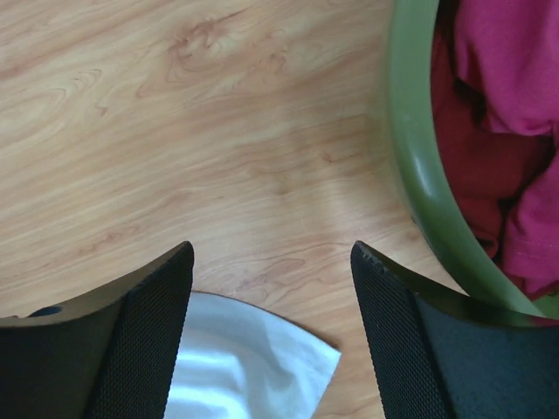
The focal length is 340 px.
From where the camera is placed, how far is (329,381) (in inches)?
10.28

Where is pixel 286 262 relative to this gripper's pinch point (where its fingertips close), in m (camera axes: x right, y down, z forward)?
(0.009, 0.020, 0.103)

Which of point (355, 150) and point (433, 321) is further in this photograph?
point (355, 150)

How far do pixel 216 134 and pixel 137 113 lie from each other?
6.1cm

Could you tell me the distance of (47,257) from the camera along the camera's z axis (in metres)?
0.267

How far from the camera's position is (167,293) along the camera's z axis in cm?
11.4

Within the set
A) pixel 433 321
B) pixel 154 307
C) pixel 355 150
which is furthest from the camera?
pixel 355 150

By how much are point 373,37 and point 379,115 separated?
0.053m

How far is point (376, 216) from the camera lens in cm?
24.3

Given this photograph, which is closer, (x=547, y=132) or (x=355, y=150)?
(x=547, y=132)

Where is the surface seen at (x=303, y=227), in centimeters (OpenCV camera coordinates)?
(2.0, 1.4, 24.8)

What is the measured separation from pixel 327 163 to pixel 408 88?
165 millimetres

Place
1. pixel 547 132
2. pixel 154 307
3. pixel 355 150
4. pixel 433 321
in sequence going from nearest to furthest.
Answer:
pixel 433 321 < pixel 154 307 < pixel 547 132 < pixel 355 150

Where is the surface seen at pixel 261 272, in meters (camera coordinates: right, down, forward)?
(-0.011, 0.049, 0.255)

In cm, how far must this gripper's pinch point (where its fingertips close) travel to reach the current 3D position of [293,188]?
10.3

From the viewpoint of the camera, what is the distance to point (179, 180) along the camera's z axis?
251mm

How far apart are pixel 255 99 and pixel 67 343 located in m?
0.207

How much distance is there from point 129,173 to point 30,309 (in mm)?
144

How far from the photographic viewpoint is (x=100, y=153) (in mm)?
253

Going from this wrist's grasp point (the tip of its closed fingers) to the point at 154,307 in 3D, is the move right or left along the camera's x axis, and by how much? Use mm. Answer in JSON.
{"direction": "left", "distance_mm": 36}

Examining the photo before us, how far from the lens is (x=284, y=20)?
0.759ft

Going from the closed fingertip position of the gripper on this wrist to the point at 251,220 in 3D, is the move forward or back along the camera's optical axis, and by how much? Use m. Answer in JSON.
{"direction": "forward", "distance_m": 0.101}

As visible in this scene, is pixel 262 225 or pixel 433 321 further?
pixel 262 225

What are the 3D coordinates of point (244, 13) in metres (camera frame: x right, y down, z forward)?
(-0.022, -0.135, 0.233)

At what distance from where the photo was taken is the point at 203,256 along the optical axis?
0.257 m

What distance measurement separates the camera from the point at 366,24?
0.228 m
